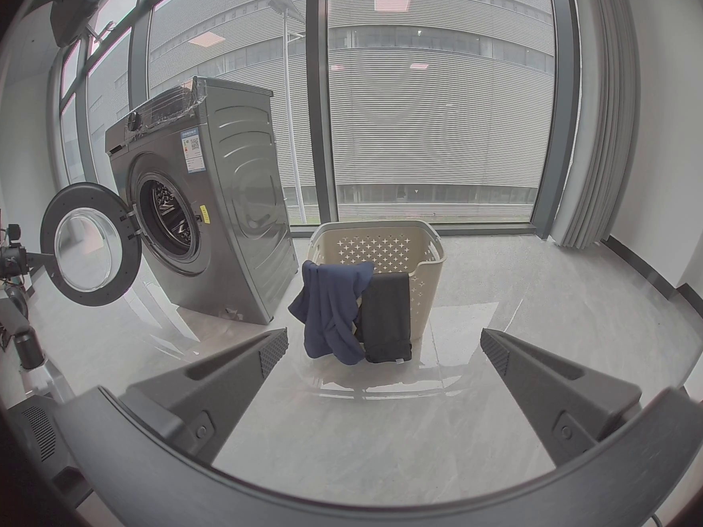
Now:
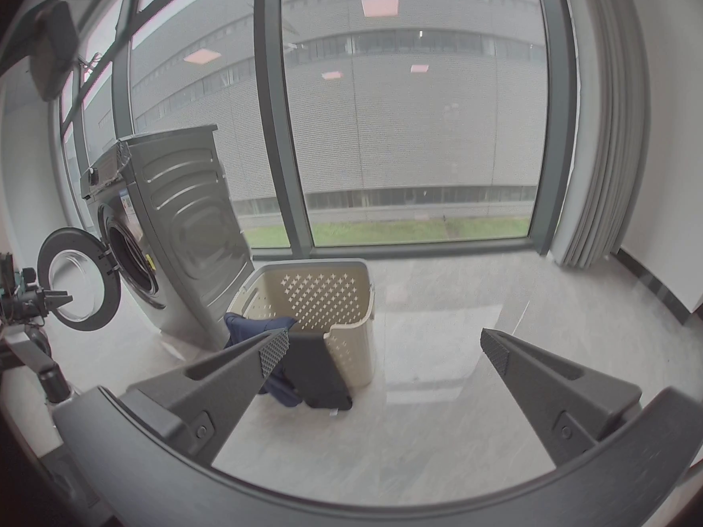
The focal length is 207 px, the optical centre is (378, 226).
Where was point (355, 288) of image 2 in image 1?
[408, 249]
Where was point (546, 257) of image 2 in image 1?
[546, 240]
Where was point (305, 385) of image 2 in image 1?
[378, 332]
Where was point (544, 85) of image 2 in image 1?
[550, 93]
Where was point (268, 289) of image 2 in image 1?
[325, 248]
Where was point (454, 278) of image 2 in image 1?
[473, 253]
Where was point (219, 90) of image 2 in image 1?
[257, 64]
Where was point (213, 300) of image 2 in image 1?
[260, 263]
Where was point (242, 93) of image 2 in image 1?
[282, 70]
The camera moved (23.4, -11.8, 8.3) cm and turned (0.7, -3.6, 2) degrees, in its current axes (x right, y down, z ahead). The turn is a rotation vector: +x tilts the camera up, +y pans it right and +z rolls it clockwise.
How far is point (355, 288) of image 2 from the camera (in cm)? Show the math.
In image 1: (408, 249)
Lens distortion: small
With the camera's turn undone = (408, 249) rotated by (-0.7, 3.6, -2) degrees = (422, 251)
Parallax in x = 422 - 355 = 67 px
Pixels from centre = 422 - 378 = 44 px
Depth = (focal length × move right - pixels from centre × move ahead) / parallax = (207 × 23.4 - 44 × 8.3) / 67 = (4843.8 - 365.2) / 67 = 4478.6 / 67 = 66.8 cm
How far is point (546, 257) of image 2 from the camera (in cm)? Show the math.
In image 1: (546, 240)
Lens distortion: too large to triangulate
Depth ≈ 107.2 cm
